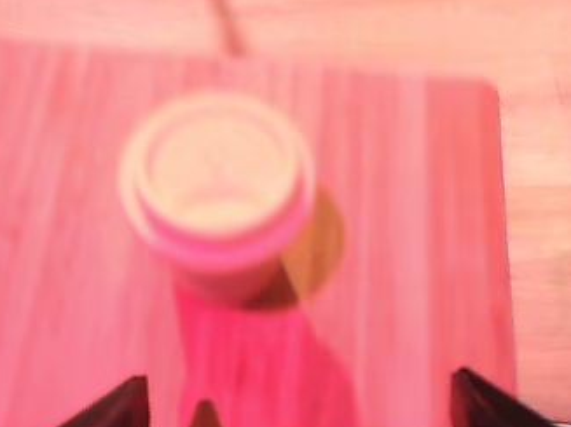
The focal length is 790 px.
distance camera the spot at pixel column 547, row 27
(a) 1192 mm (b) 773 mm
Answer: a
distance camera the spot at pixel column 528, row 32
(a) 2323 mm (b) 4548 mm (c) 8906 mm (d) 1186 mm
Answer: d
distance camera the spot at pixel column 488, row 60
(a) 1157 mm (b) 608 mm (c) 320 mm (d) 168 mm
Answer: a
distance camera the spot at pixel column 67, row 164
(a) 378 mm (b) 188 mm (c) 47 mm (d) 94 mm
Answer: b
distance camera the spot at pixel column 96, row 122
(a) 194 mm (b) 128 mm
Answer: a
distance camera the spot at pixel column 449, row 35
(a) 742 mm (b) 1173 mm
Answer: b
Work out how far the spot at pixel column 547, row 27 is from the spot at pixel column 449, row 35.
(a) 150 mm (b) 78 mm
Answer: a
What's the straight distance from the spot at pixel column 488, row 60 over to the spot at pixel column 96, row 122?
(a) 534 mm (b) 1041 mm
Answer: b
